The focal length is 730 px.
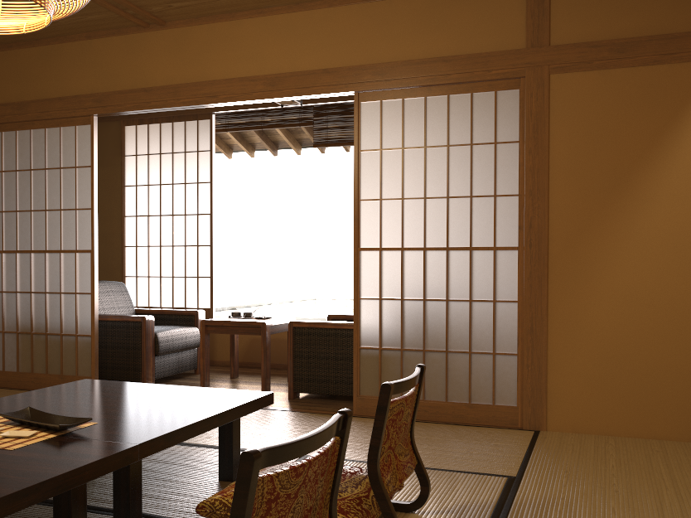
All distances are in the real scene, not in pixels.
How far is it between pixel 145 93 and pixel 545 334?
9.75ft

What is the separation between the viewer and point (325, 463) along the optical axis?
1.70m

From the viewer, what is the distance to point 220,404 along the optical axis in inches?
112

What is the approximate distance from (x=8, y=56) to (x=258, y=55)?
201cm

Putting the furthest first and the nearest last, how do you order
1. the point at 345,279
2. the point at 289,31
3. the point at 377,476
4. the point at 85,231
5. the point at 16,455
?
1. the point at 345,279
2. the point at 85,231
3. the point at 289,31
4. the point at 377,476
5. the point at 16,455

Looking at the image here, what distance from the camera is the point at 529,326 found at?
160 inches

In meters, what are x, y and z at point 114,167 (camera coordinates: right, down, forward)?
(-2.21, -0.87, 6.98)

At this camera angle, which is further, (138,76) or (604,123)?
(138,76)

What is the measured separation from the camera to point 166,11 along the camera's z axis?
463cm

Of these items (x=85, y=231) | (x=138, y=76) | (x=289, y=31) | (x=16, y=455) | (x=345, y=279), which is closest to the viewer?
(x=16, y=455)

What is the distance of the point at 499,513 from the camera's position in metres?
2.68

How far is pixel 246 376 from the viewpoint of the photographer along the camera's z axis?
5.90 meters

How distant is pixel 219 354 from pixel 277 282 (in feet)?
21.3

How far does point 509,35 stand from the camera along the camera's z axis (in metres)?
4.12

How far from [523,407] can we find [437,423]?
1.59 ft

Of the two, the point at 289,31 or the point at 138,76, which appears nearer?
the point at 289,31

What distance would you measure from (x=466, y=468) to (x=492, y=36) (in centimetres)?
236

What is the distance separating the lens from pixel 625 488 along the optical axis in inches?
118

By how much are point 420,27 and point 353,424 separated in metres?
2.30

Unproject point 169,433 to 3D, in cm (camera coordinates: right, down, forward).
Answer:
(-58, 57, 237)

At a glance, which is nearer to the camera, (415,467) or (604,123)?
(415,467)

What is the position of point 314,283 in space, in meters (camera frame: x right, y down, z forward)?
(-0.55, 0.42, 12.83)

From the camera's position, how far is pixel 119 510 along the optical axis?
236 centimetres
